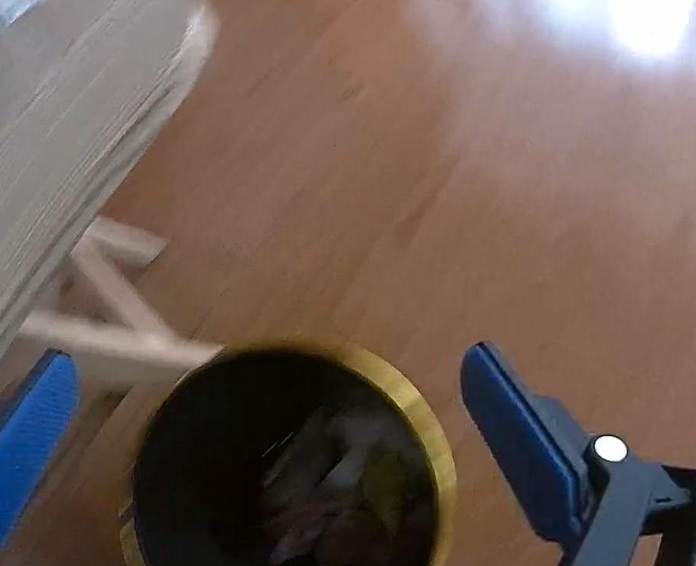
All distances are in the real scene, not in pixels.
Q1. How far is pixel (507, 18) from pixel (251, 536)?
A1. 35.5 inches

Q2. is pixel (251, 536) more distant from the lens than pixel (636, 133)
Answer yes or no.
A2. No

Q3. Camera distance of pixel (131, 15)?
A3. 10.0 inches

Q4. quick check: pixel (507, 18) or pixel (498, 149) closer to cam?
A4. Pixel (498, 149)

